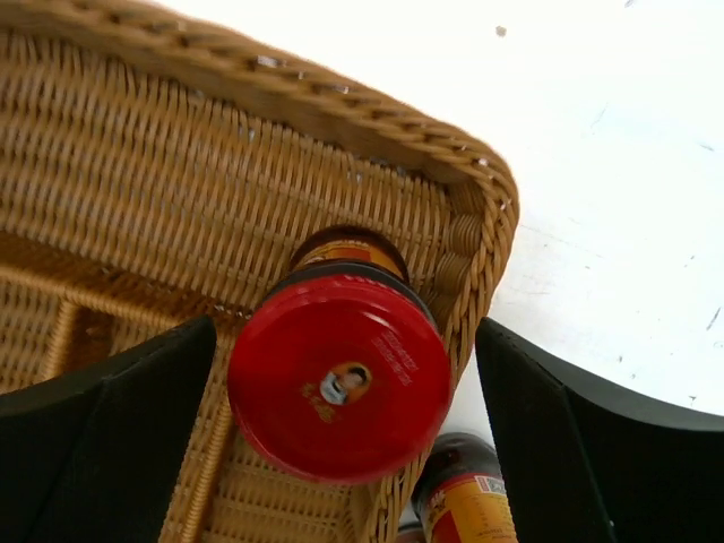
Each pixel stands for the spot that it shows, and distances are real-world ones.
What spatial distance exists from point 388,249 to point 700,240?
20.8 centimetres

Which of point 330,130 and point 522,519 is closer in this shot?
point 522,519

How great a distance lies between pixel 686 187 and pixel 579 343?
0.378 ft

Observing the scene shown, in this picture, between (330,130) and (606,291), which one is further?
(606,291)

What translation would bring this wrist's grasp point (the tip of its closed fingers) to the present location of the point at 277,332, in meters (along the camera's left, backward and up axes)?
(0.017, 0.028, 0.002)

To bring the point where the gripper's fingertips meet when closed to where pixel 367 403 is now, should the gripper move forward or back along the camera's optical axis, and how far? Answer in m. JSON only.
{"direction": "back", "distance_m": 0.024}

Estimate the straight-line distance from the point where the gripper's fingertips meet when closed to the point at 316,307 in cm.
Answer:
3.2

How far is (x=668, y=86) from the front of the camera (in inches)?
10.08

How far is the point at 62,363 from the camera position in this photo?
21.1cm

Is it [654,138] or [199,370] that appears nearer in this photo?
[199,370]

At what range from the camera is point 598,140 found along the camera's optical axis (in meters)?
0.260

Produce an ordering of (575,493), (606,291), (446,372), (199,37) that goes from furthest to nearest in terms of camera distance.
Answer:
(606,291) > (199,37) > (446,372) > (575,493)

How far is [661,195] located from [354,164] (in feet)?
0.622

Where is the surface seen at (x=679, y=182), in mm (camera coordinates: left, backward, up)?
(-194, -268, 59)

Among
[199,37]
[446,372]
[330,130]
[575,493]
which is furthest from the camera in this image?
[330,130]

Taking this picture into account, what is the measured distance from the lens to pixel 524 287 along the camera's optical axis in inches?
10.89

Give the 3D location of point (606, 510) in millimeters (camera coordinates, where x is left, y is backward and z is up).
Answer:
(-39, -70, -37)

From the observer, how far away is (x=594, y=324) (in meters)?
0.285

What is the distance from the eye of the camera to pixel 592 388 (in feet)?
0.285

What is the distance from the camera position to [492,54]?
0.809 ft

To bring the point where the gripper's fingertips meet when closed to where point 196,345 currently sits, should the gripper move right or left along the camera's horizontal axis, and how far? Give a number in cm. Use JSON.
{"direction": "left", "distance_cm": 4.4}

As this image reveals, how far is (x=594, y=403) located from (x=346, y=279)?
0.220 feet

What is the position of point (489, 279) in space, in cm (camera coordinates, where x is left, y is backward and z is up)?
(-6.0, -20.9, -0.1)

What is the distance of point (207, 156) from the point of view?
0.242m

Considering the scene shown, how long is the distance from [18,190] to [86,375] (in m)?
0.208

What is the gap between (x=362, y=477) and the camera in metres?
0.133

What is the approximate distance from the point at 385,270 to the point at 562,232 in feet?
0.576
